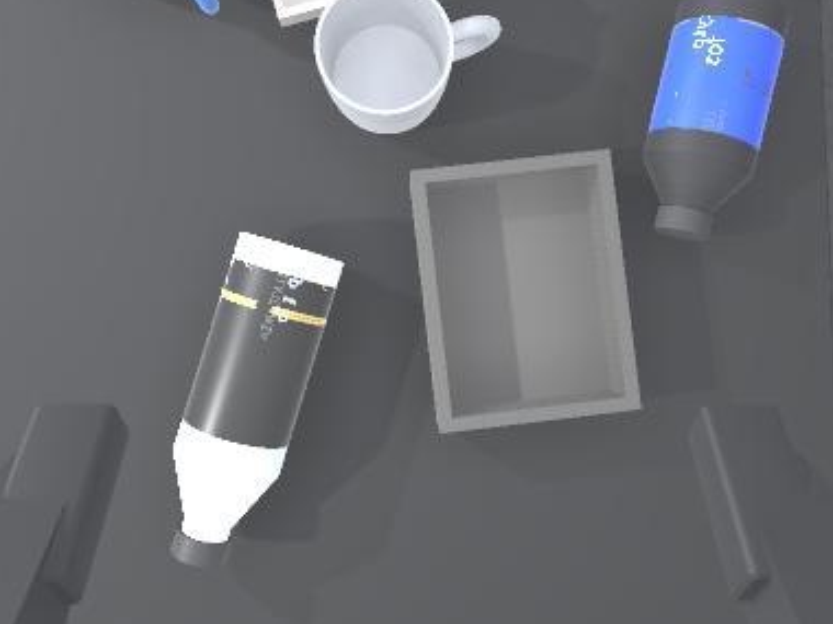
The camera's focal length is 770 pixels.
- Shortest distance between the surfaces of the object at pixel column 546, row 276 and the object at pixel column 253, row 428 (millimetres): 43
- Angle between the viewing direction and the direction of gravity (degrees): 2
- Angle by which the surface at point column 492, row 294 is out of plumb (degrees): 90
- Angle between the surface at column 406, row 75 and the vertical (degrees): 90
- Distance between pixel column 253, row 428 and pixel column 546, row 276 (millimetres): 190
